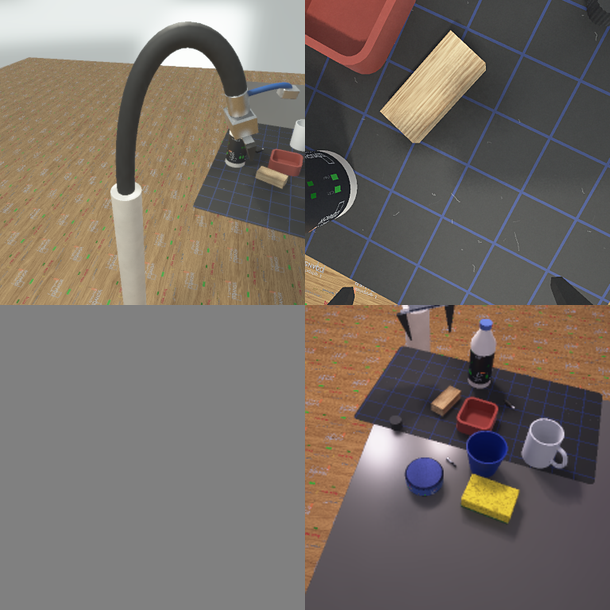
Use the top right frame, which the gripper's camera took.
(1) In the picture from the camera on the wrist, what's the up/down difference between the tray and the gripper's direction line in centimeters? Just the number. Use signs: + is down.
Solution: -12.4
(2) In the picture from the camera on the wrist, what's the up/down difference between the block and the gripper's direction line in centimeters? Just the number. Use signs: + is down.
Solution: -7.1
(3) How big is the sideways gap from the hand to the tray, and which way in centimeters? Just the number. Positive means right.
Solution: -8.5
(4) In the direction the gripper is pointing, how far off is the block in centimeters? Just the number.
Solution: 13.9
